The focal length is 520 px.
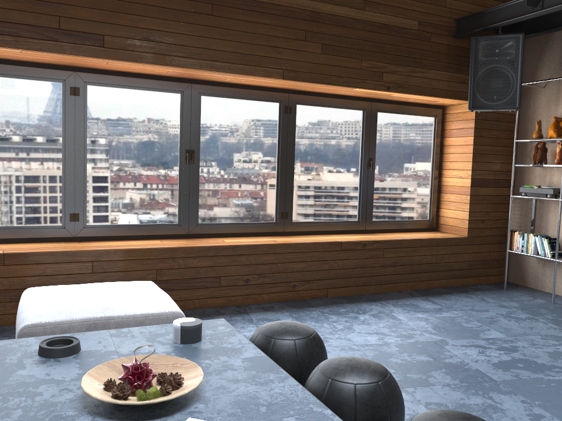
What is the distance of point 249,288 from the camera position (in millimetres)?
4488

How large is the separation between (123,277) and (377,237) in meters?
2.50

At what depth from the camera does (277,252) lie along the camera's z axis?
4.57m

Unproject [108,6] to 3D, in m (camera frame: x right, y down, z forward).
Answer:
(-1.27, -1.51, 3.80)

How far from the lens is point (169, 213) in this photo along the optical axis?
4608 millimetres

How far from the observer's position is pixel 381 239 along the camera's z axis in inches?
200

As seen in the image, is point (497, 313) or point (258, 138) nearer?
point (497, 313)

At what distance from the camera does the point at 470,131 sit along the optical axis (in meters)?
5.47

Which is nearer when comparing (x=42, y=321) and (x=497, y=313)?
(x=42, y=321)

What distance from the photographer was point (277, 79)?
4.45 meters

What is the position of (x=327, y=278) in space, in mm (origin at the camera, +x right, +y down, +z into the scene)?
(434, 638, 4818)

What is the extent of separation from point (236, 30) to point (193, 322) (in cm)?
279

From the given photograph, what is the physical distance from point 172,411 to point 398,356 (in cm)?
210

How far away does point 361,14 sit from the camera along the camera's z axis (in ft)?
15.5

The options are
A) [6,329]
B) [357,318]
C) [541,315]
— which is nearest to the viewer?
[6,329]

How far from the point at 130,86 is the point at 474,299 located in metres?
3.71

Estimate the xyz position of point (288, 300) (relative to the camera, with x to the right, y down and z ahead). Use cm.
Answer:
(7, 81, 466)

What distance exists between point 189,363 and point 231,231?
3.01 meters

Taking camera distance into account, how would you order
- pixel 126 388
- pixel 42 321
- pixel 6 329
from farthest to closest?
pixel 6 329 > pixel 42 321 > pixel 126 388

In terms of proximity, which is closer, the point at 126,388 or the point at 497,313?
the point at 126,388

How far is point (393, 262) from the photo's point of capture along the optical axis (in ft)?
16.8

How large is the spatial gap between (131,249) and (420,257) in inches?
113

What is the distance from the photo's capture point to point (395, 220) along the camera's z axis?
5.67 m
